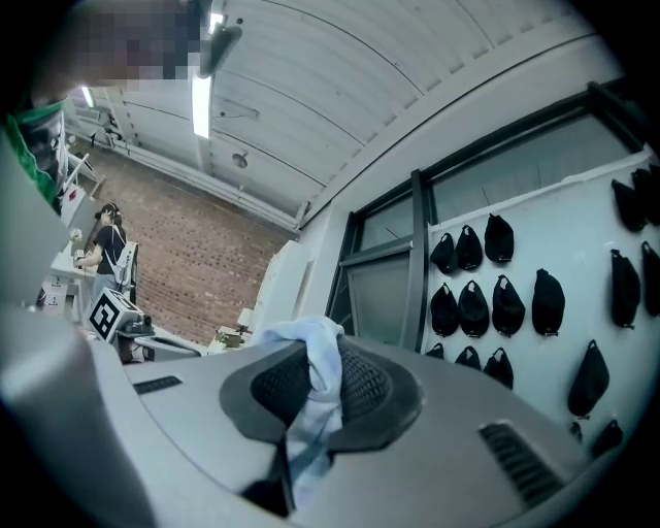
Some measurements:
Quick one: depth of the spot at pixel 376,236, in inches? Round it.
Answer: The depth is 64 inches.
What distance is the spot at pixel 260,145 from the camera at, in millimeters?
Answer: The spot at pixel 260,145 sits about 1594 millimeters away.
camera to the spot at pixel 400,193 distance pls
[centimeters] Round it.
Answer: 142 centimeters.
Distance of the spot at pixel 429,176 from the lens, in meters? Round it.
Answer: That's 1.13 meters.
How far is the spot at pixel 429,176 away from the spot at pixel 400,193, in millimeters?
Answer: My estimate is 333 millimeters.
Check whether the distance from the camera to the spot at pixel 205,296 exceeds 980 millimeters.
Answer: Yes.
